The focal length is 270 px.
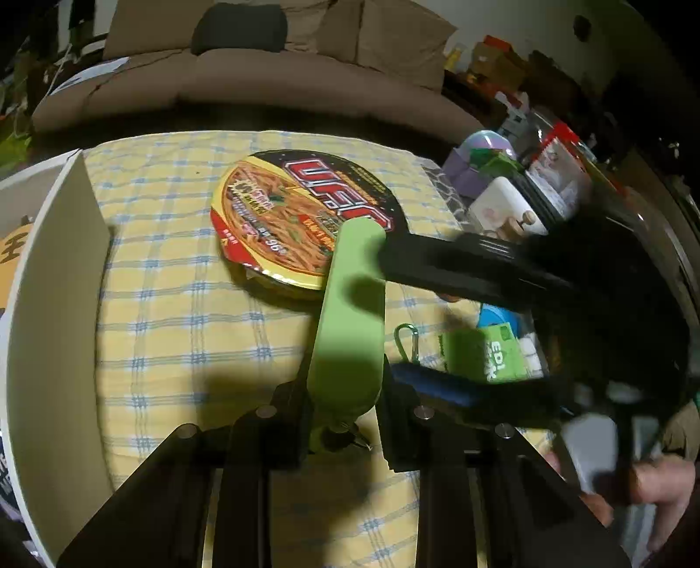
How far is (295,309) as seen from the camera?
0.627 ft

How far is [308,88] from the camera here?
63.7cm

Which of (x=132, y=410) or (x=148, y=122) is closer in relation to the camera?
(x=132, y=410)

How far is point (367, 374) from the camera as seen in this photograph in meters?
0.09

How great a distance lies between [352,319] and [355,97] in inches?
34.18

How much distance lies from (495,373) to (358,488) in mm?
165

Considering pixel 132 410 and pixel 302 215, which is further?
pixel 302 215

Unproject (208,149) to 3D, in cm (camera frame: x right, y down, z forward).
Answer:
(-16.1, -16.7, 25.8)

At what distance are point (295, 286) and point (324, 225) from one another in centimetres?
5.4

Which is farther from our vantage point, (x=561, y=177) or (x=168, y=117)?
(x=168, y=117)

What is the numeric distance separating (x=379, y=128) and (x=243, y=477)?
0.98 m

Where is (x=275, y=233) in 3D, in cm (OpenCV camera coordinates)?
(-4.4, -3.6, 16.4)

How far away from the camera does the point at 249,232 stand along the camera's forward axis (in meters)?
0.16

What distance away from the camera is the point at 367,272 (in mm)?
126

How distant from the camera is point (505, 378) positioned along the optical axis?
0.722ft

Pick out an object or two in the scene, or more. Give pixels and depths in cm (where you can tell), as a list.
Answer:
- UFO noodle bowl (302,218): 17.8 cm
- white box wall (56,306)
- checked tablecloth (175,306): 16.1 cm
- green packet (486,354): 22.6 cm
- green carabiner (406,340): 21.0 cm

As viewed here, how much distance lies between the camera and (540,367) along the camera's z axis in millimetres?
244

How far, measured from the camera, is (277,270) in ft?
0.49
